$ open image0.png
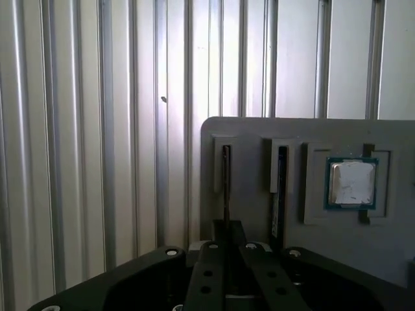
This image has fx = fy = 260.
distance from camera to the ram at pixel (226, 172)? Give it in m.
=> 0.177
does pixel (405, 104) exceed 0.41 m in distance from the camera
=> no
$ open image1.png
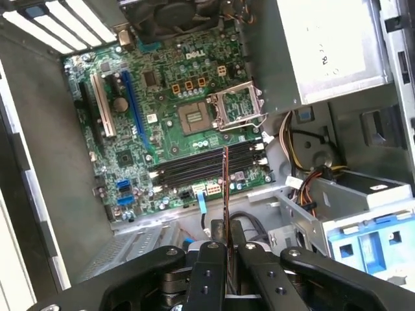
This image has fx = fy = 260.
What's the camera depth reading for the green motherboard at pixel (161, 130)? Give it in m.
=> 0.360
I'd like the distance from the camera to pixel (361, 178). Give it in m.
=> 0.281
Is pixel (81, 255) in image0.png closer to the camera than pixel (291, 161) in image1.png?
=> yes
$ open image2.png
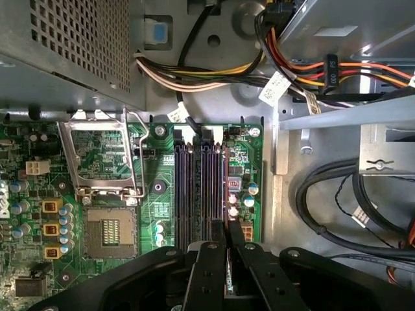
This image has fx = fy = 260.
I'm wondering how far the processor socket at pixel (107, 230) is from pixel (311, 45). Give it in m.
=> 0.194
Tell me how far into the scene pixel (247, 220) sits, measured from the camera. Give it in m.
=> 0.199
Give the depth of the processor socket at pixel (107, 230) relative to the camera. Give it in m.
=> 0.200
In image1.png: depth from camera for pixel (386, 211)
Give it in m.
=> 0.222
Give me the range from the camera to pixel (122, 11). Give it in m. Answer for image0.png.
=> 0.181
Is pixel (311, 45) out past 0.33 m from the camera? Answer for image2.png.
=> no
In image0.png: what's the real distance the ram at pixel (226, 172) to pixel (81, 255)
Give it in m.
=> 0.130
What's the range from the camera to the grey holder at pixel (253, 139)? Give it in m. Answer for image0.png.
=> 0.182
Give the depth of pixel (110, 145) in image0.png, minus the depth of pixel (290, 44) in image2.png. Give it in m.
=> 0.035
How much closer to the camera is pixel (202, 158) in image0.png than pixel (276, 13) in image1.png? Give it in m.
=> 0.036
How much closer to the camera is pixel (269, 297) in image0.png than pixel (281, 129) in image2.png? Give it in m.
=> 0.120
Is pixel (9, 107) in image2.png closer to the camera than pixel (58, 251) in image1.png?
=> yes
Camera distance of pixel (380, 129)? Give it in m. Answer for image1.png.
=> 0.224
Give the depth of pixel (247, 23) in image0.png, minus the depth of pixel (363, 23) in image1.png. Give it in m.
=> -0.032
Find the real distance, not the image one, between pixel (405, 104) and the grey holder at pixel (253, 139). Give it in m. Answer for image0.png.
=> 0.120
